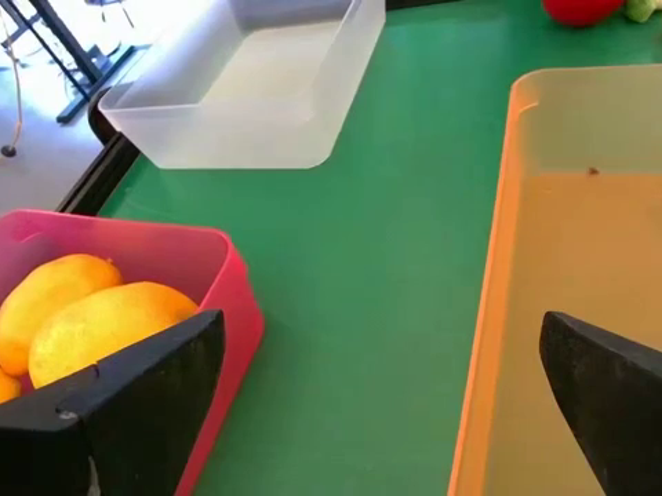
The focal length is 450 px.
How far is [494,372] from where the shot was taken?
213mm

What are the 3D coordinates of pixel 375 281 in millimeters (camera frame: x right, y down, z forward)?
(27, 20, 270)

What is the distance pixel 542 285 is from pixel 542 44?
24.3 centimetres

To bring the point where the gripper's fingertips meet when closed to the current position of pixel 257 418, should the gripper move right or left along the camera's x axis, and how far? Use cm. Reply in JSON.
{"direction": "left", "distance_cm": 5.3}

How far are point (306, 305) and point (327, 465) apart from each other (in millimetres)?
93

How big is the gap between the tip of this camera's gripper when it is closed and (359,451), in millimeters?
129

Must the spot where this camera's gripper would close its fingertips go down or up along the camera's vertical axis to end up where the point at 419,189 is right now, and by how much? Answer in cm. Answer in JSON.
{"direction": "up", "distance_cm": 6.0}

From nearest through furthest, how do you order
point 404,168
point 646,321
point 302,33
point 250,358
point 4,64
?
point 646,321, point 250,358, point 404,168, point 302,33, point 4,64

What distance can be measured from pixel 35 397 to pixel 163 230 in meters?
0.193

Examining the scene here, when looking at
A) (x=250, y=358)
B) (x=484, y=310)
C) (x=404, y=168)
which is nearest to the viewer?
(x=484, y=310)

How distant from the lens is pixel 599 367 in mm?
83

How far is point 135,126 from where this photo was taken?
353 millimetres

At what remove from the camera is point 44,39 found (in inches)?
102.61

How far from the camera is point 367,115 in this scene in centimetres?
37.4

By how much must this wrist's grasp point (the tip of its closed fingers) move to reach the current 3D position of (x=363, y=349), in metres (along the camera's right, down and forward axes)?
(0.004, 0.036, 0.136)

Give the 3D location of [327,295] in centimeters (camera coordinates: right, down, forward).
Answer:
(-0.2, 2.9, 27.3)

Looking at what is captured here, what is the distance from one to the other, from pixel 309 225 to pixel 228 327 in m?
0.111

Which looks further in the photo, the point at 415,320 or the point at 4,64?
the point at 4,64

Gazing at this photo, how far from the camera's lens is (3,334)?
0.255 metres

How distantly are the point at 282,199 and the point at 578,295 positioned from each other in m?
0.208

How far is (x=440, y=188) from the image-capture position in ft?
0.990

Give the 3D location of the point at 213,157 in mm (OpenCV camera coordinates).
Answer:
(-96, -74, 368)

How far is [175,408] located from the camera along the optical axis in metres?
0.083

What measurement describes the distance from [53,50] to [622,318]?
3.242m

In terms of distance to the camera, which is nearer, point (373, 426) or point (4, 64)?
point (373, 426)

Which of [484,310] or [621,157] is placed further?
[621,157]

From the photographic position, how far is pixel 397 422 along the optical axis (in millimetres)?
216
